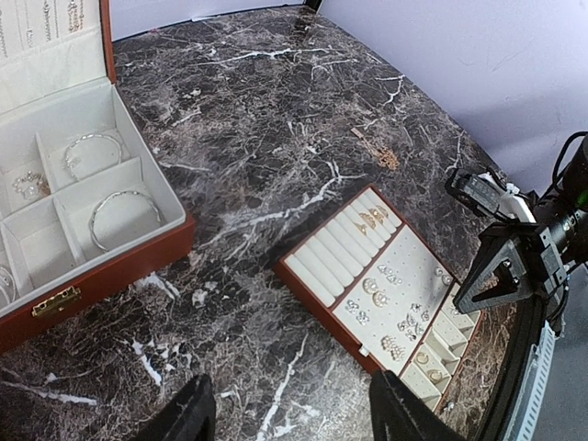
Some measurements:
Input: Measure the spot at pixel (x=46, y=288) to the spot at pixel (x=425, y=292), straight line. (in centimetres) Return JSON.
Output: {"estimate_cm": 33}
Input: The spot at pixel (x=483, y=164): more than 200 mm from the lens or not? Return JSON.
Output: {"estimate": true}
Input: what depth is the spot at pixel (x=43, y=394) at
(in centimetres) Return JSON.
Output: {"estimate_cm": 17}
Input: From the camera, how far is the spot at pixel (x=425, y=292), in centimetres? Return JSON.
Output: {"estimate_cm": 30}
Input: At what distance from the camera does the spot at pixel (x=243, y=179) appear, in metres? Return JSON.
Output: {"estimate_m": 0.32}
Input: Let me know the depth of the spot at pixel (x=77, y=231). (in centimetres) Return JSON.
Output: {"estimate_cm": 23}
